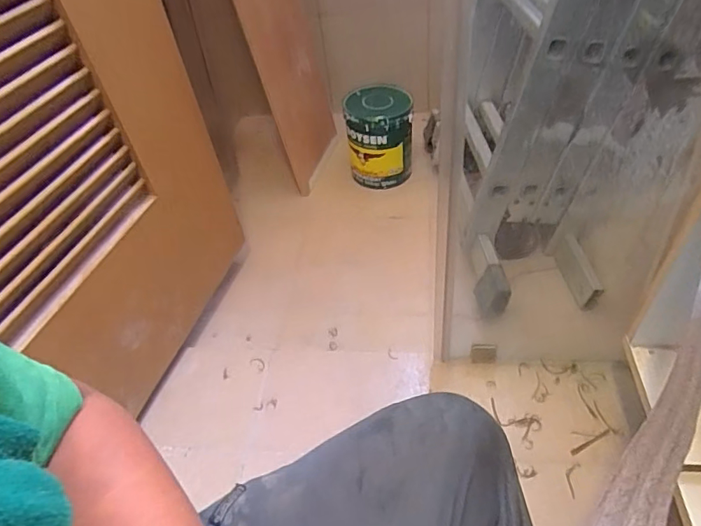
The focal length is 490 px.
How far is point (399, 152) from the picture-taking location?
120.2 cm

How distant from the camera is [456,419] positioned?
43.2 cm

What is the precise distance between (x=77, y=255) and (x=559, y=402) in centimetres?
79.2

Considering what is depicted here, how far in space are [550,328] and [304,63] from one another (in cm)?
94.9

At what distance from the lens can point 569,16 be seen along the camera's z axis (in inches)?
28.36

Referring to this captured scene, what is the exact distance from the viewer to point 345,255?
3.830ft

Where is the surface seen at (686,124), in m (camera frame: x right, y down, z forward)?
(0.358, -0.148, 0.508)

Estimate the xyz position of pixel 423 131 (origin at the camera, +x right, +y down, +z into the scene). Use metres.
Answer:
(0.202, -0.360, 1.345)

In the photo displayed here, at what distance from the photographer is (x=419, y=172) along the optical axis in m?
1.278

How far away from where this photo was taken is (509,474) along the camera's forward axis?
1.478 feet

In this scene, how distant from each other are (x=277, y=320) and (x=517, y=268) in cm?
52.1

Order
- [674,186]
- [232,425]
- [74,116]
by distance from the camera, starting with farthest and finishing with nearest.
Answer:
[232,425]
[74,116]
[674,186]

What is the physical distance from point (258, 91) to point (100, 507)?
1.378 m

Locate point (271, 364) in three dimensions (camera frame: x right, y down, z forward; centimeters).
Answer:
(-14.7, 19.1, 93.7)

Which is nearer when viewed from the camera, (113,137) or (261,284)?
(113,137)

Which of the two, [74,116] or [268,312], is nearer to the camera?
[74,116]

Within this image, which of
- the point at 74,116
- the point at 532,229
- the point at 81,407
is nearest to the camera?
the point at 81,407

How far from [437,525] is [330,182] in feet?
3.454

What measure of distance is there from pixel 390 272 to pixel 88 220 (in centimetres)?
59.8

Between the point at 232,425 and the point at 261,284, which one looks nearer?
the point at 232,425

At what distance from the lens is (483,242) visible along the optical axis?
101.1 cm

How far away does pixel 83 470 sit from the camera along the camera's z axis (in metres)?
0.288

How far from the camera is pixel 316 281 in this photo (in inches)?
44.03
